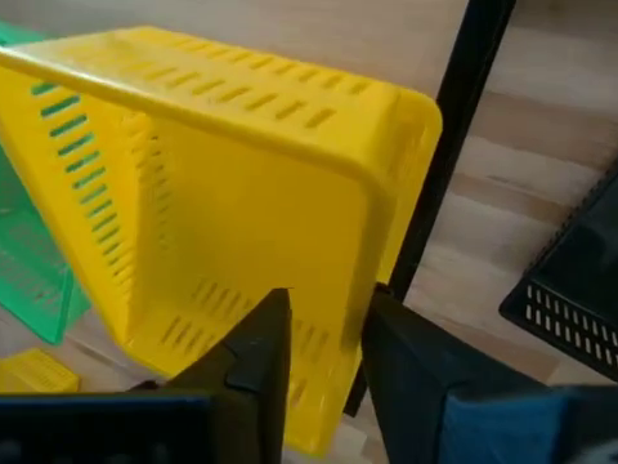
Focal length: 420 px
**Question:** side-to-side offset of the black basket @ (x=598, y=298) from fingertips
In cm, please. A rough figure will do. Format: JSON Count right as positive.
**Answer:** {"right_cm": 21}

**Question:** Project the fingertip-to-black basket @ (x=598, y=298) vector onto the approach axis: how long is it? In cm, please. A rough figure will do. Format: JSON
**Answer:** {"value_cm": 16}

